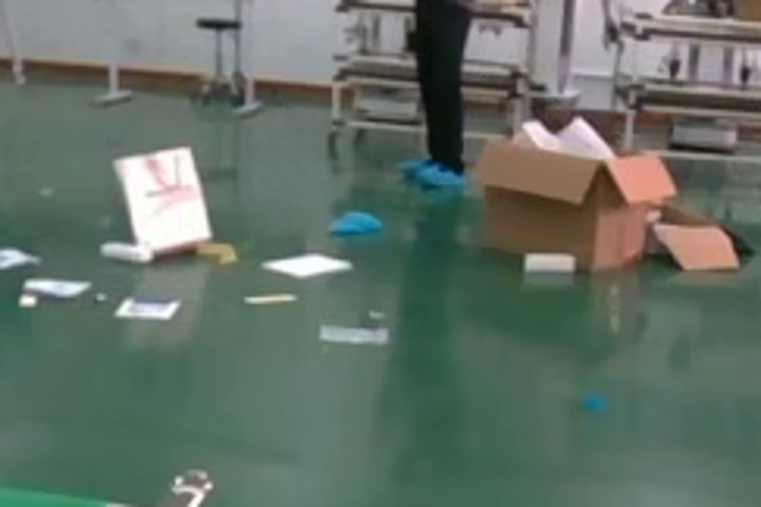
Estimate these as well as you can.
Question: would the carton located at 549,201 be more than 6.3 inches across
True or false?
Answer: true

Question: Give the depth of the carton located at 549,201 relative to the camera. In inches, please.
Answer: 167.5 inches

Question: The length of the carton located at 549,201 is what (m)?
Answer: 0.573 metres

